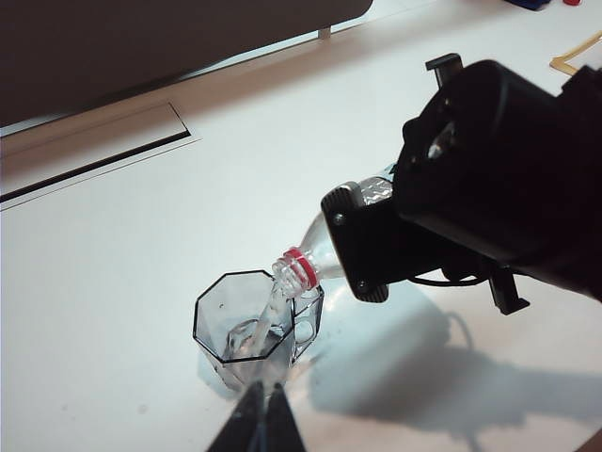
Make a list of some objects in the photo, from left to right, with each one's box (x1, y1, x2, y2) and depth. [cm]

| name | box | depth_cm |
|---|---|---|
| black monitor | [0, 0, 372, 128] | 57.9 |
| clear glass mug | [193, 270, 324, 392] | 38.0 |

